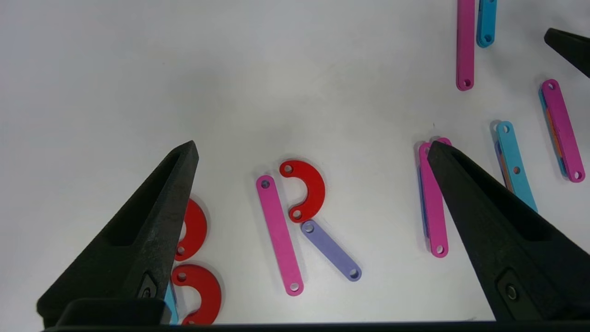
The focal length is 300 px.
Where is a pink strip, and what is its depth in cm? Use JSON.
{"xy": [265, 182], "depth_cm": 32.1}
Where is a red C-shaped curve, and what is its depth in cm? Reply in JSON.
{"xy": [296, 168], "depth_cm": 32.9}
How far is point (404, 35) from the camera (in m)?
0.355
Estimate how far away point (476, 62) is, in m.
0.362
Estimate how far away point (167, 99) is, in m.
0.324
